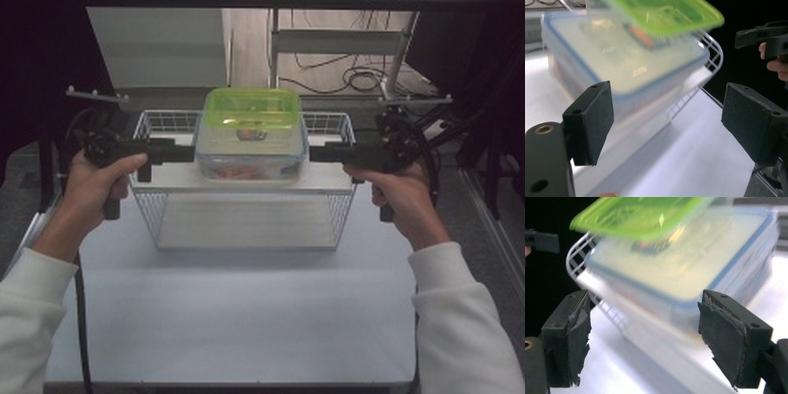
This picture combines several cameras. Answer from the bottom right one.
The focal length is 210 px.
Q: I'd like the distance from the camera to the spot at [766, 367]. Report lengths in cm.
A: 7.4
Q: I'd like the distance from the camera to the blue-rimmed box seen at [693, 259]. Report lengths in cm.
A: 19.0
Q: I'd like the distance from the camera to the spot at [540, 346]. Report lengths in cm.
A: 6.0
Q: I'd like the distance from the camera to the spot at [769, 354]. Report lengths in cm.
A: 7.6
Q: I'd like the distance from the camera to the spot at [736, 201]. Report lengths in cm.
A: 173.7
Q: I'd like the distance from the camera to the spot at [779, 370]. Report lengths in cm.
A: 6.7
